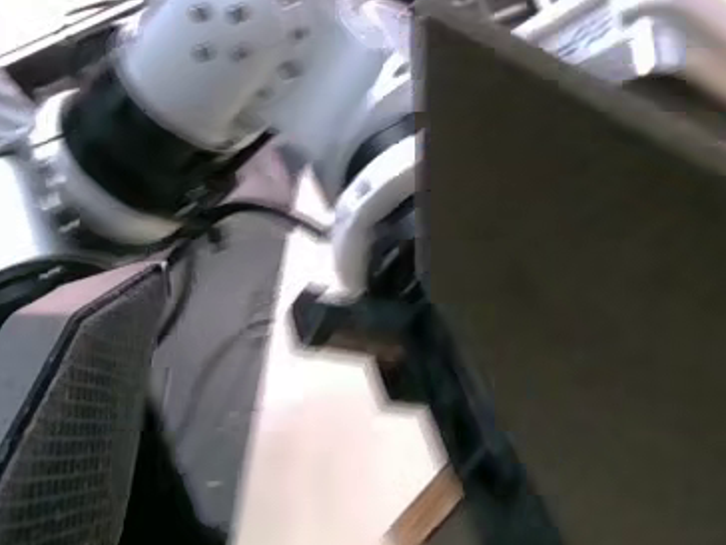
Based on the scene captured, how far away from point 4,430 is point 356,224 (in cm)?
14.8

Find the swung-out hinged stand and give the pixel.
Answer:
(607, 330)

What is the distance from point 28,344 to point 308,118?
17.8 centimetres

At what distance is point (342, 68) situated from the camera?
23.6cm

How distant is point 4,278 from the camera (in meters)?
0.274

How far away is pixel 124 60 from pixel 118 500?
0.199 metres

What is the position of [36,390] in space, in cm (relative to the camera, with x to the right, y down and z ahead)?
(-2.8, 1.0, 6.8)

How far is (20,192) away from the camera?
28.8cm

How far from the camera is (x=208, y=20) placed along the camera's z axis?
23.2 cm

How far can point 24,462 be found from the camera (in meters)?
0.064

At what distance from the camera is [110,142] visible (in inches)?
10.41

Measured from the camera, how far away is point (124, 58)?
25.2 cm

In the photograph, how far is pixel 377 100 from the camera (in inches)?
8.95

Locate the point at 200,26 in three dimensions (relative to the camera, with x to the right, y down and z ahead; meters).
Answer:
(-0.049, -0.074, 0.233)
